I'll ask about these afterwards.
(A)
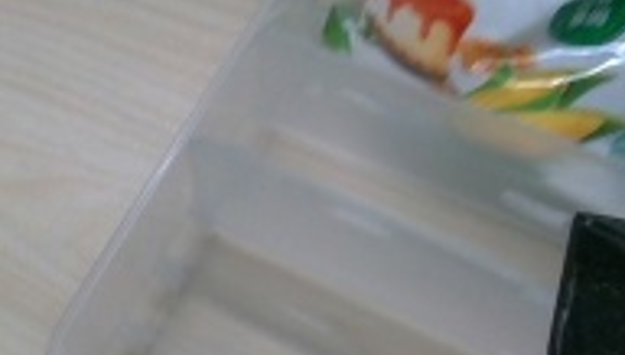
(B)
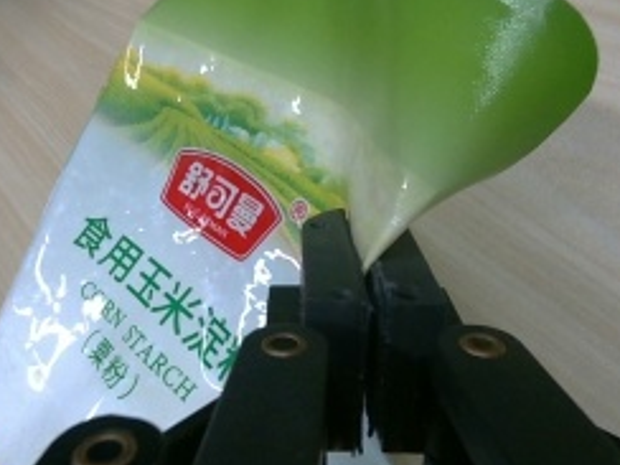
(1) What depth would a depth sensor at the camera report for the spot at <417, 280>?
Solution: The spot at <417, 280> has a depth from the camera of 8.2 cm.
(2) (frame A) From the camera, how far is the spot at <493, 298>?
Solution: The distance from the camera to the spot at <493, 298> comes out to 26.0 cm.
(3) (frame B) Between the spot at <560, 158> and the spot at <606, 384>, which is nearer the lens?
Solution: The nearer to the camera, of the spot at <606, 384> and the spot at <560, 158>, is the spot at <606, 384>.
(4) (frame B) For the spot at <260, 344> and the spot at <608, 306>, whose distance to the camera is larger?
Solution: Out of the spot at <260, 344> and the spot at <608, 306>, the one further from the camera is the spot at <608, 306>.
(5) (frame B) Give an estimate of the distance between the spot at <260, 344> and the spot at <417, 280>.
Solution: The vector from the spot at <260, 344> to the spot at <417, 280> has a length of 2.6 cm.
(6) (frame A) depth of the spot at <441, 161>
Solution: The distance from the camera to the spot at <441, 161> comes out to 27.2 cm.
